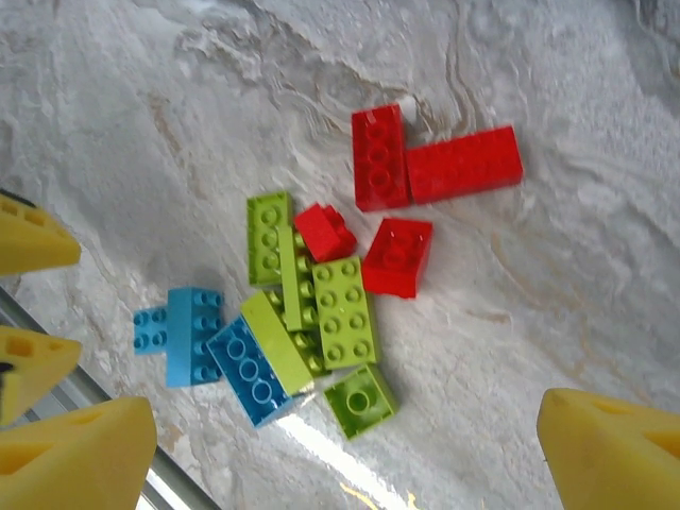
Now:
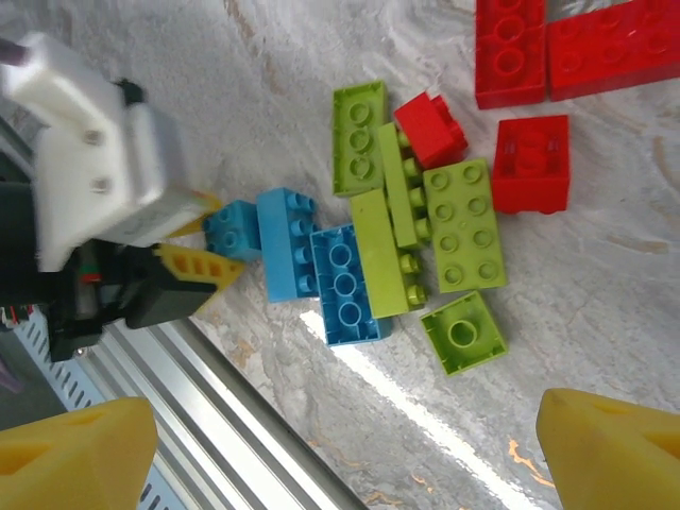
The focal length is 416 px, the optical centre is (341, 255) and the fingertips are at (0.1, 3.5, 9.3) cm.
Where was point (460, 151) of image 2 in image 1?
[347, 247]
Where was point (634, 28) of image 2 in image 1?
[464, 155]
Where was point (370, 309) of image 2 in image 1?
[281, 385]
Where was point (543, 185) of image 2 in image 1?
[401, 276]
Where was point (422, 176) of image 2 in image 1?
[311, 271]
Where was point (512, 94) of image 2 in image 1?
[384, 201]
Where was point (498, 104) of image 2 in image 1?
[377, 208]
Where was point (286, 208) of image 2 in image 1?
[192, 305]
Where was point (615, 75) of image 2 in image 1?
[456, 188]
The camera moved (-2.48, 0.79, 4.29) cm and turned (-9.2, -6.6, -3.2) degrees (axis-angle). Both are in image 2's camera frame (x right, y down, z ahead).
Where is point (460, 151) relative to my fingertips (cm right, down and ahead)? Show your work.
Same point in image 1: (347, 247)
Lens distortion: small
With the camera's turn undone = (347, 247) rotated by (9.2, 6.6, 3.2) degrees = (398, 181)
Parallax in x = 398 - 460 = -62 px
Pixels from centre = 398 - 341 = 57 px
Depth = (focal length * move right - pixels from centre * move ahead) / parallax = (416 * (-2.48) - 57 * 4.29) / (-62) = (-1031.68 - 244.53) / (-62) = -1276.21 / (-62) = 20.6 cm
Right of the camera = (x - centre x) * depth / focal length = (460 - 341) * 20.6 / 416 = 5.9 cm
Down from the camera = (y - centre y) * depth / focal length = (151 - 255) * 20.6 / 416 = -5.2 cm
From the fingertips = (right, down, depth) - fingertips = (5.9, -5.2, 20.6) - (0.1, 3.5, 9.3) = (5.8, -8.7, 11.3) cm
Would the fingertips close on that exact spot? no
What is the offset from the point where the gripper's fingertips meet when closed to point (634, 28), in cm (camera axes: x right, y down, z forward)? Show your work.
Same point in image 1: (464, 155)
Lens distortion: small
With the camera's turn undone = (464, 155) rotated by (9.2, 6.6, 3.2) degrees = (535, 84)
Parallax in x = 535 - 634 = -99 px
Pixels from centre = 535 - 341 = 194 px
Depth = (focal length * move right - pixels from centre * move ahead) / parallax = (416 * (-2.48) - 194 * 4.29) / (-99) = (-1031.68 - 832.26) / (-99) = -1863.94 / (-99) = 18.8 cm
Right of the camera: about 13.4 cm
Down from the camera: about -10.4 cm
From the fingertips = (right, down, depth) - fingertips = (13.4, -10.4, 18.8) - (0.1, 3.5, 9.3) = (13.3, -13.9, 9.5) cm
Would the fingertips close on that exact spot? no
